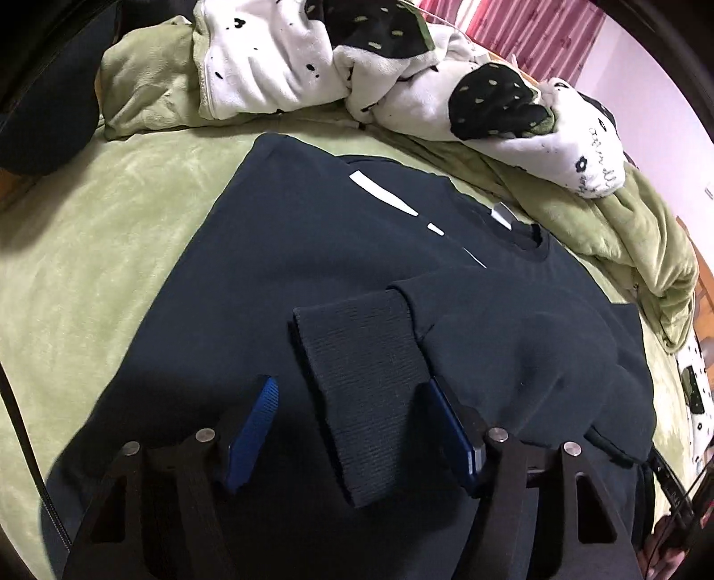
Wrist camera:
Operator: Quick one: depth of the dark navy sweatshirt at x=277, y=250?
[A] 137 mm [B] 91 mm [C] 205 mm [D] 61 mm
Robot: A
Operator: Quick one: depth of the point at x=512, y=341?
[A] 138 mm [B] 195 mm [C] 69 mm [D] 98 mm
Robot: A
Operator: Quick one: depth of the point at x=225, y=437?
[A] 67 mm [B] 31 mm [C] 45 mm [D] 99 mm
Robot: A
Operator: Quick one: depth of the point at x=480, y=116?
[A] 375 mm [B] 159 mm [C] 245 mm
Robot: C
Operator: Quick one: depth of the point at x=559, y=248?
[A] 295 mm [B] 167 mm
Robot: A
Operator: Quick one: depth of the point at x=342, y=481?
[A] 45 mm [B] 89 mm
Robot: B
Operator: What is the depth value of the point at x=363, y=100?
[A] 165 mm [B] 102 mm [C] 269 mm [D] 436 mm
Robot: C
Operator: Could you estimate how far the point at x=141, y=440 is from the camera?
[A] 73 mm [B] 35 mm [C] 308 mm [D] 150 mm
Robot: A
